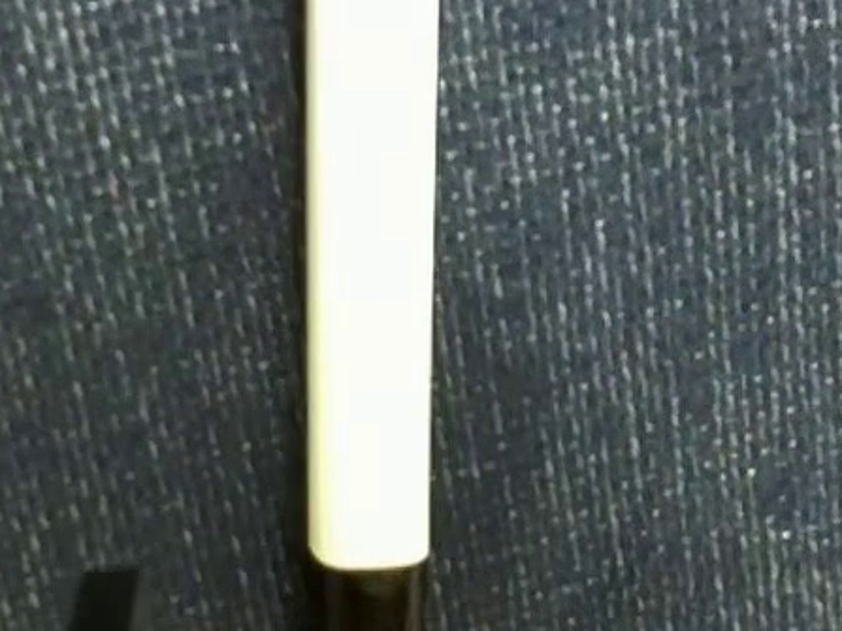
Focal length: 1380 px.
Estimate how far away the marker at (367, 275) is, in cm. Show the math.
Physical size ≈ 1.9 cm
Edges: (303, 275), (434, 277)
Size in the image = √((434 − 303)² + (277 − 275)²) = 131 px
Depth = focal length × physical size ÷ size in the image = 1380 × 1.9 ÷ 131 = 20.0 cm
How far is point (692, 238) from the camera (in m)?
0.212
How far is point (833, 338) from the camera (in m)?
0.221
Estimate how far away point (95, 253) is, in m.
0.202
